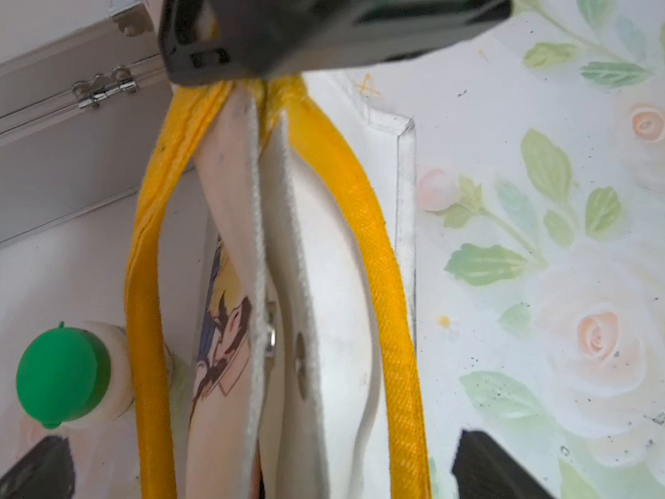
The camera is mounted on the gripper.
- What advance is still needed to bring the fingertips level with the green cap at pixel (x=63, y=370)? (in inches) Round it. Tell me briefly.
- The green cap at pixel (x=63, y=370) is 4in ahead.
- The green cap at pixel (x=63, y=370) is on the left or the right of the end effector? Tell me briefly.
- Left, that's it.
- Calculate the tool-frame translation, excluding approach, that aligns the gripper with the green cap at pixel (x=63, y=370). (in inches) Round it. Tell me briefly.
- Move 4in left and 3in down.
